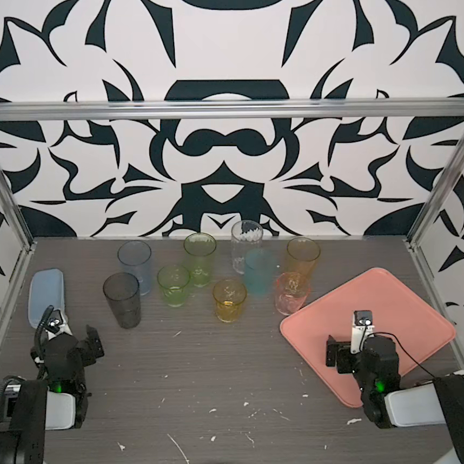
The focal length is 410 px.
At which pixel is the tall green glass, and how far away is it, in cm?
(199, 247), 103.9 cm
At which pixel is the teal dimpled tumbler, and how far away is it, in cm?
(260, 269), 104.7 cm
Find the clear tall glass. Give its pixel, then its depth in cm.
(247, 238), 113.6 cm
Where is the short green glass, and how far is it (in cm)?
(174, 287), 111.5 cm
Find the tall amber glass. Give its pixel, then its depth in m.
(303, 253), 1.023 m
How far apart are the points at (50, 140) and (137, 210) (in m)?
0.299
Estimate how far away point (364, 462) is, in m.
0.834
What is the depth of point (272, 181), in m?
1.147
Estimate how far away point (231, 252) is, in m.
1.115
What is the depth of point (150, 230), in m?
1.269
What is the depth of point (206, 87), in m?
0.948
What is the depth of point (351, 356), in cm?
87.5
